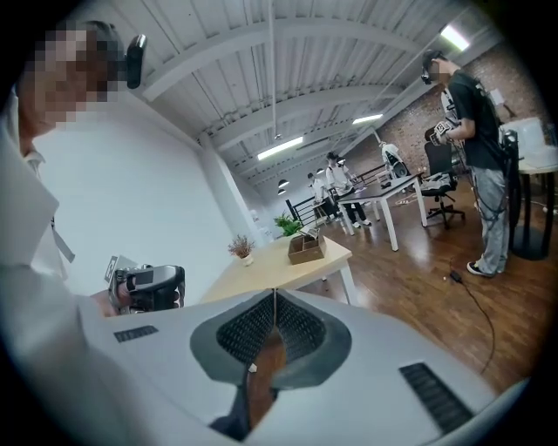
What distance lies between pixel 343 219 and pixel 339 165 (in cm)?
162.0

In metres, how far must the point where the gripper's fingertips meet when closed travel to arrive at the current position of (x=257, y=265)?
0.934

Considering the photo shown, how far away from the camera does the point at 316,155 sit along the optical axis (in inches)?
193.84

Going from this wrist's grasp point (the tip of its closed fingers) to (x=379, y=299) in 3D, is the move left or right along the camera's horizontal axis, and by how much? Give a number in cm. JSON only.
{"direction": "right", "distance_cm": 88.4}

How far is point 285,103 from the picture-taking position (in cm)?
196.0

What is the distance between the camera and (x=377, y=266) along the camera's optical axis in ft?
4.053

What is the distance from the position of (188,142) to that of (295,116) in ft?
6.404

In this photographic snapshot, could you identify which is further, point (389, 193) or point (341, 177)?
point (341, 177)

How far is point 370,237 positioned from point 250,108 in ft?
9.996

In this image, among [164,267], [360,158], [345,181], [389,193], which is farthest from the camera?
[360,158]

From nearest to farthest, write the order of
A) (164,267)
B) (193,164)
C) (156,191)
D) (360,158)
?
(164,267) → (156,191) → (193,164) → (360,158)

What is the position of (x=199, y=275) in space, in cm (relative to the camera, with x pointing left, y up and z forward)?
(61.5, -40.7, 90.9)

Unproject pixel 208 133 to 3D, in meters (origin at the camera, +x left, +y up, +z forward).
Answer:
(1.266, 1.679, 1.988)

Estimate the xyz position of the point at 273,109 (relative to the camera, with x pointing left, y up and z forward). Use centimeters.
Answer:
(6.2, 182.4, 169.0)

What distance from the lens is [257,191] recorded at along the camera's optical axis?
5083 mm

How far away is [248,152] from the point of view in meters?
3.401

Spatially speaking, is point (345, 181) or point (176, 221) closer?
point (176, 221)

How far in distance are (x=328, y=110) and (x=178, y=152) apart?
365.9 cm

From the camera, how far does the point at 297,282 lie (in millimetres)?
560

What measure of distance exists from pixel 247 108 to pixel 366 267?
9.961 ft

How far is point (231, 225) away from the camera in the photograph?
198.8cm

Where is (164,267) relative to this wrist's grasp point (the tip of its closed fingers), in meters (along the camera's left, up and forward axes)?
(0.159, -0.012, 0.047)

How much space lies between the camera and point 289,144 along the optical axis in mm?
2807

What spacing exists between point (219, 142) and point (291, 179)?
11.258ft

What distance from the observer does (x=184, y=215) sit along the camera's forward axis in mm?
1045

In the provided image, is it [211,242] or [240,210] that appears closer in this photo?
[211,242]

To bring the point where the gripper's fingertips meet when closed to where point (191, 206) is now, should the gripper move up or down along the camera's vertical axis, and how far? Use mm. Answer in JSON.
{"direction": "up", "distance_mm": 240}
